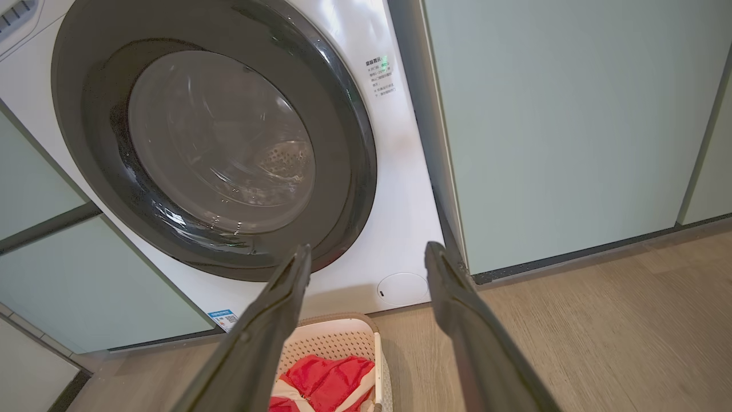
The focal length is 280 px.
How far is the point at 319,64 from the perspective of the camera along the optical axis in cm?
34.1

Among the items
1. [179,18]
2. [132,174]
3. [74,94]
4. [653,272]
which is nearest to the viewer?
[179,18]

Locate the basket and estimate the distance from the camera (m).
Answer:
(338,335), 0.567 m

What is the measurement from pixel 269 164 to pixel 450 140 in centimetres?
30.2

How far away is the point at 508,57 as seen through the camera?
37.0 centimetres

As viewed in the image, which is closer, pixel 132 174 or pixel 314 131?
pixel 314 131

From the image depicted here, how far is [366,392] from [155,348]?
2.613 feet

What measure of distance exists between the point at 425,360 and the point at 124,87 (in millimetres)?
703

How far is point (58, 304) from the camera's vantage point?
69.3 cm

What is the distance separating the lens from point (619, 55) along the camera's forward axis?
36.5 cm

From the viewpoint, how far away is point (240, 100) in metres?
0.41

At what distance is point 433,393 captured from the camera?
520 mm

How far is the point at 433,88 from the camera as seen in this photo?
1.297ft

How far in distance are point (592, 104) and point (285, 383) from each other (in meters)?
0.74

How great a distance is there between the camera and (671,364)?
0.43m

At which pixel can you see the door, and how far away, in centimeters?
[217,154], 47.2 centimeters

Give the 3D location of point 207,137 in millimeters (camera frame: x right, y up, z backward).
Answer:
(-257, 116, -454)

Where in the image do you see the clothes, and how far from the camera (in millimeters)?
[326, 380], 531 millimeters

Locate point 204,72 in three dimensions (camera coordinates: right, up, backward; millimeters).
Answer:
(-227, 192, -389)
